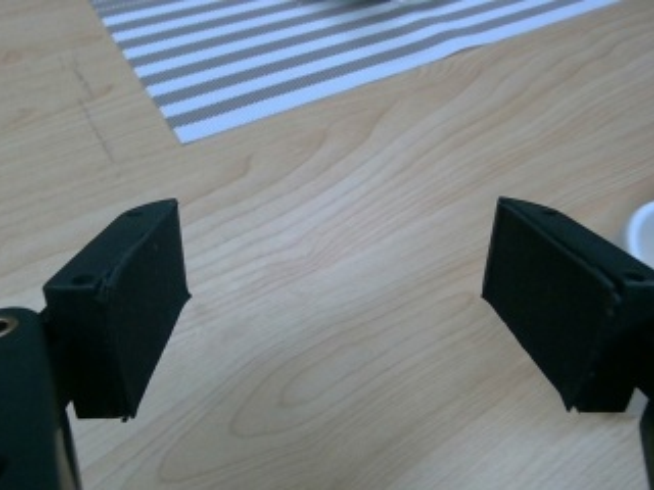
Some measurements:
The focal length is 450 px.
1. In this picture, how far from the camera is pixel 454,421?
18.2cm.
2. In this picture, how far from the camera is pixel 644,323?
7.5cm.
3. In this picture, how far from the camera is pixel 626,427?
18.8cm.
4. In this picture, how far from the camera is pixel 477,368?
19.6cm.
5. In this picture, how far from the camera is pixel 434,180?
25.7cm.
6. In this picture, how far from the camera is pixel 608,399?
8.1cm.
